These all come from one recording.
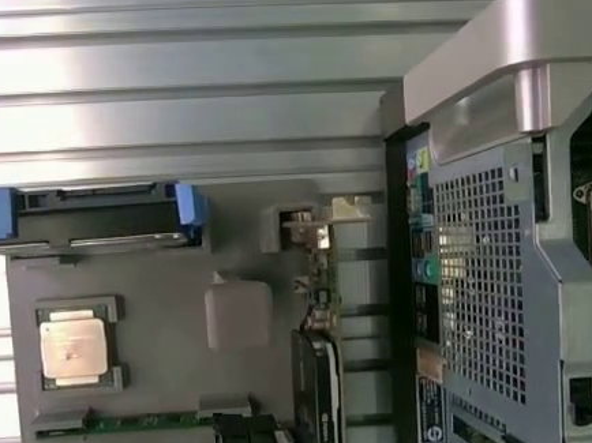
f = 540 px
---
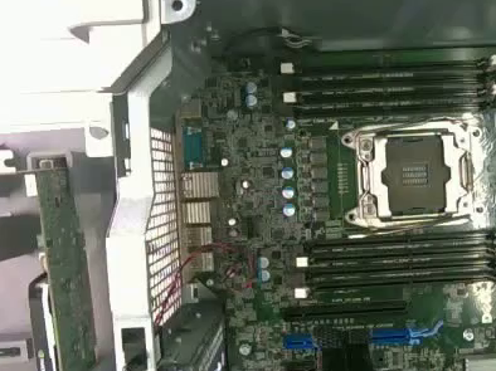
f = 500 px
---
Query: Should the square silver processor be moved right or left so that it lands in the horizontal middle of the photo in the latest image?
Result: Left.
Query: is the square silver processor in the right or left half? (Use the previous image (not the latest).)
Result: Left.
